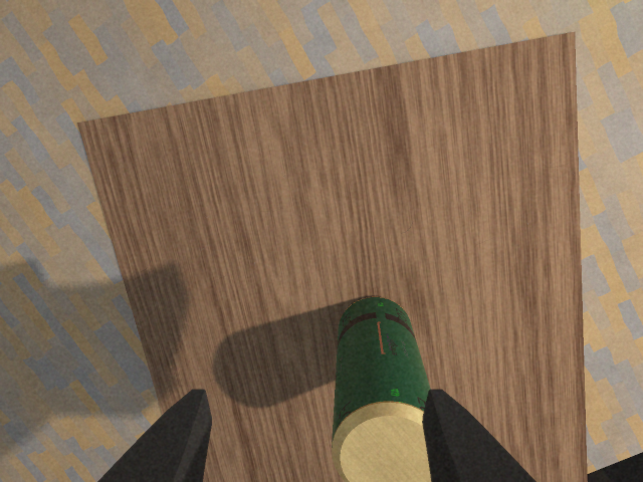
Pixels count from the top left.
If you measured straight from the can at pixel (379,396) to the spot at pixel (175,473) with a ruler, what would you get in meters?
0.122
How much deeper does the spot at pixel (378,190) sit in the image than the can at pixel (379,396) in meters?
0.101
how far away is the spot at pixel (519,284) from the camera in this shot
(Unit: meters)
0.320
From where the camera stands, is the spot at pixel (16,139) or the spot at pixel (175,473) closer?
spot at pixel (175,473)
